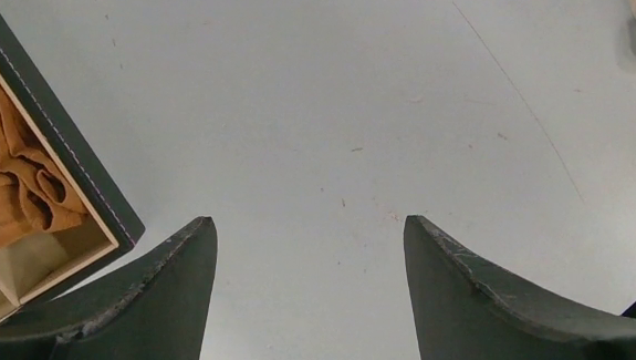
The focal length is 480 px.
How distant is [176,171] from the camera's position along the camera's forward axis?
302 mm

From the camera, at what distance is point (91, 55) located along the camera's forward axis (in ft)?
0.932

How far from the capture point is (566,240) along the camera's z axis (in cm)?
36.8

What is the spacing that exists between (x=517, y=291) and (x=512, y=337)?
0.068ft

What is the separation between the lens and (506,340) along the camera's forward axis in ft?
0.235

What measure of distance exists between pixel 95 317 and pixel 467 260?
0.245 feet

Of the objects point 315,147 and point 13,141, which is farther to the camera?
point 315,147

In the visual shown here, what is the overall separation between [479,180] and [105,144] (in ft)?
0.839

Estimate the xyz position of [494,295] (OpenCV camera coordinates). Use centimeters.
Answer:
(3.2, 2.0, 8.5)

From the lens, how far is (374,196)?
33.2 centimetres

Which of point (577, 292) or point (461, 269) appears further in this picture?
point (577, 292)

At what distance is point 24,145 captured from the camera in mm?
246

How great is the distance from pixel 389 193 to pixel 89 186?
19.1 centimetres

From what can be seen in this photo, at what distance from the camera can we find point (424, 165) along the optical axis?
337 millimetres

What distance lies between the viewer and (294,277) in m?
0.326

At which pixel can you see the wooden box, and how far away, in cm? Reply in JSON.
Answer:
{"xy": [30, 90], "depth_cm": 24.0}

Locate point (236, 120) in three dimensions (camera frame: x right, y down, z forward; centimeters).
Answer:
(-5.3, -3.9, 30.6)

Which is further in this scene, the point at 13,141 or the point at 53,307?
the point at 13,141
